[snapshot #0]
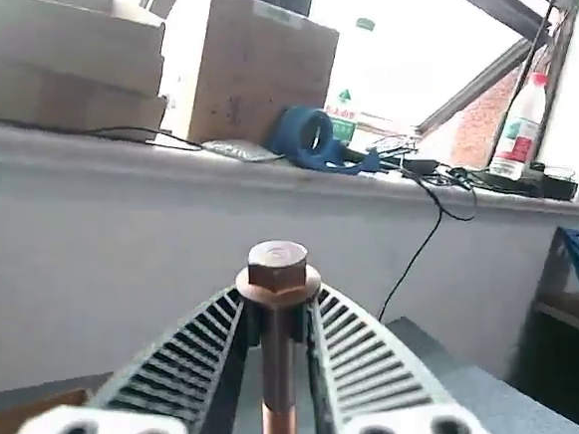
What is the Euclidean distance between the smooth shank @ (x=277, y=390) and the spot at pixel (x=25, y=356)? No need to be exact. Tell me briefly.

Around 16 inches, point to point.

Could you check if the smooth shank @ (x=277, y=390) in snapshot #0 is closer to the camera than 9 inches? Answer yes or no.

Yes.

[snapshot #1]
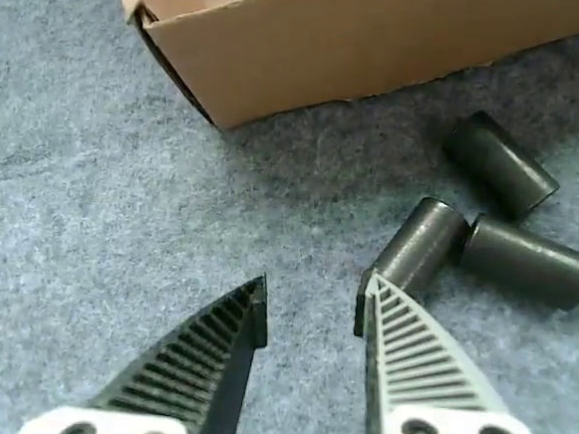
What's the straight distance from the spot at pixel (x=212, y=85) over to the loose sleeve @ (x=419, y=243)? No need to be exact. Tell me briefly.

About 3 inches, straight-line.

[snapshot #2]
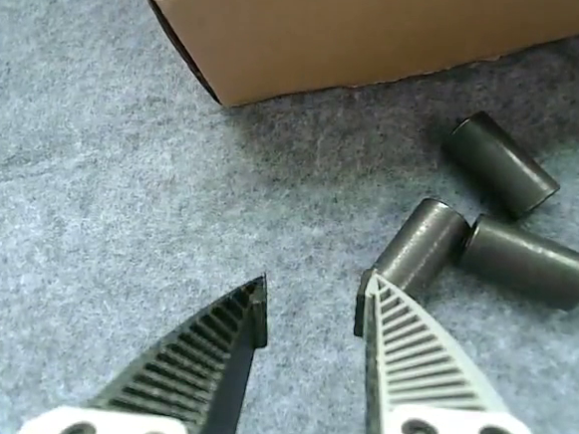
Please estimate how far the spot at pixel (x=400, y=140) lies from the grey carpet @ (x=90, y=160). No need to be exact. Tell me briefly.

About 4 inches.

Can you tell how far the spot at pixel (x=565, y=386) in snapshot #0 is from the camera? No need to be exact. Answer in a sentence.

I'd say 49 inches.

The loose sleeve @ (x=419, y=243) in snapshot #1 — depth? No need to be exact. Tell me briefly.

Somewhere near 5 inches.

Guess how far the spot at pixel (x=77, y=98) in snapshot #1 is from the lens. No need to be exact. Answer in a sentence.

It's 7 inches away.

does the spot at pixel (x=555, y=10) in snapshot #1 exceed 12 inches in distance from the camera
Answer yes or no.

No.

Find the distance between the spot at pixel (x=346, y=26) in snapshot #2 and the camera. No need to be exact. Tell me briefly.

Somewhere near 5 inches.

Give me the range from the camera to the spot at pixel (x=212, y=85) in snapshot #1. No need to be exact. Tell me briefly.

Depth: 5 inches.

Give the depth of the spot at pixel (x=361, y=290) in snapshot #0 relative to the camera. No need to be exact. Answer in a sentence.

It's roughly 29 inches from the lens.

